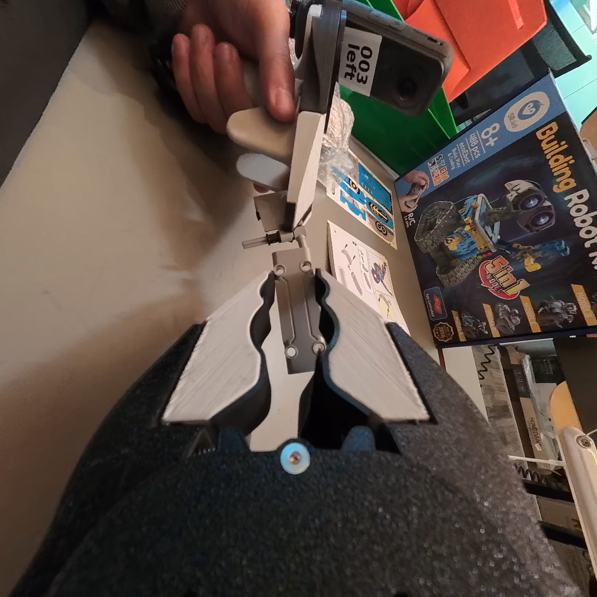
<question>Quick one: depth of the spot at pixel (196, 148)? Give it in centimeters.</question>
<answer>approx. 20.8 cm</answer>
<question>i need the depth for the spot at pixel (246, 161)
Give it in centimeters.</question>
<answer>approx. 18.2 cm</answer>
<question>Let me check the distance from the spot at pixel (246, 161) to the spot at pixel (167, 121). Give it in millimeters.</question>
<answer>approx. 77 mm</answer>
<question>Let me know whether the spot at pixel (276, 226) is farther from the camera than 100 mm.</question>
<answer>yep</answer>
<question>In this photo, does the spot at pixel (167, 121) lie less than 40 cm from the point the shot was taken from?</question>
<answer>yep</answer>
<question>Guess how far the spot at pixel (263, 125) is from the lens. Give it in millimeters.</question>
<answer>approx. 151 mm</answer>
